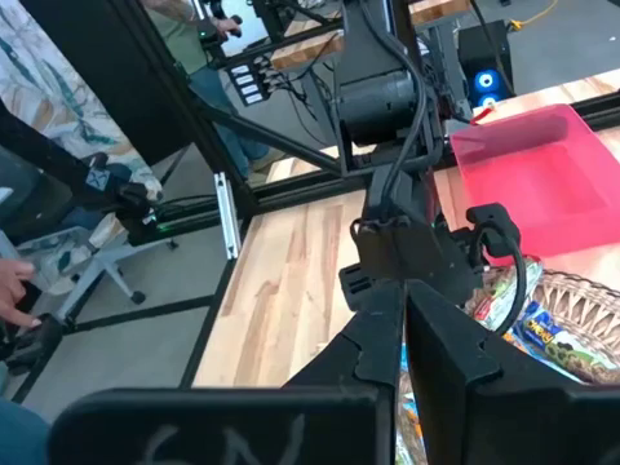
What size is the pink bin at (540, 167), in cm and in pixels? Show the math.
Real span: about 20.3 cm
Opposite edges: (469, 203), (619, 164)
Span in the image = sqrt((619 - 469)^2 + (203 - 164)^2) = 155 px
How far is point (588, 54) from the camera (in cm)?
267.2
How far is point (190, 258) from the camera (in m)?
2.292
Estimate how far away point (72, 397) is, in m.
1.771
